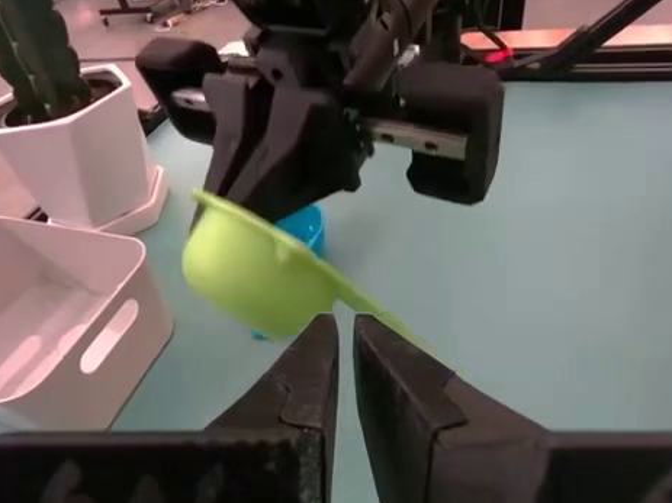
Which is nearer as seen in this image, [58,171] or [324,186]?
[324,186]

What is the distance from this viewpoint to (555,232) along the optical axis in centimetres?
39.9

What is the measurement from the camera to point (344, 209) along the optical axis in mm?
457

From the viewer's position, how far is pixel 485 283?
36.9 cm

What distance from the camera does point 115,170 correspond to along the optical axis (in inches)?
16.87

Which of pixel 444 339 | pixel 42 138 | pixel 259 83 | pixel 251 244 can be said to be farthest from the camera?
pixel 42 138

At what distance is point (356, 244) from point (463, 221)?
96 mm

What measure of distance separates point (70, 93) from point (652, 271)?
0.492m

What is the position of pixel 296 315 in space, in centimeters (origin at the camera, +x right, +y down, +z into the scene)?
(-1.4, 2.3, 16.8)

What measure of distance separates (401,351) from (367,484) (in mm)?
222

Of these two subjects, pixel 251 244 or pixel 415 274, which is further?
pixel 415 274

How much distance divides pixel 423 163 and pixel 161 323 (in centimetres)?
24.0

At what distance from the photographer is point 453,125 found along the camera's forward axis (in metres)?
0.191

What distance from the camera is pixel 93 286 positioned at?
1.310 feet

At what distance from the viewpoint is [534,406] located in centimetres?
29.5

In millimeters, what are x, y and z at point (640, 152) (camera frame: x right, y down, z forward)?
(284, -93, 459)

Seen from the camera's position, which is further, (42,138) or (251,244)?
(42,138)

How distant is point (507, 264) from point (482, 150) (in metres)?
0.211

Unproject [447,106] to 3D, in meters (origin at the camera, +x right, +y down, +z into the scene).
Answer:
(0.042, -0.055, 0.183)

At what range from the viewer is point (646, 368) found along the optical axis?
304mm

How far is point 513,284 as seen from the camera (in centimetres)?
36.4

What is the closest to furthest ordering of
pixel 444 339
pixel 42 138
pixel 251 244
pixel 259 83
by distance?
pixel 251 244 < pixel 259 83 < pixel 444 339 < pixel 42 138

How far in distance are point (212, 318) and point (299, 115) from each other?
229 millimetres
